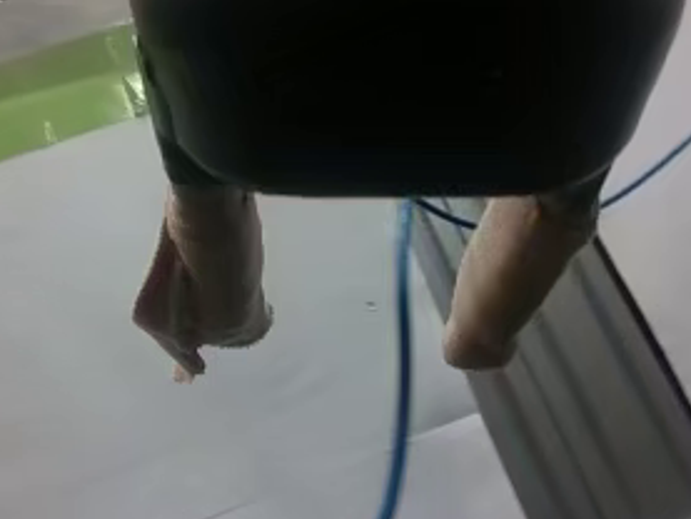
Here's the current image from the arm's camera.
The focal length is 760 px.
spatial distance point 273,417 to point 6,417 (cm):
11.1
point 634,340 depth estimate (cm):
35.8
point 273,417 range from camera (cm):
32.3
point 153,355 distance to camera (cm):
32.7
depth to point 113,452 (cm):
31.2
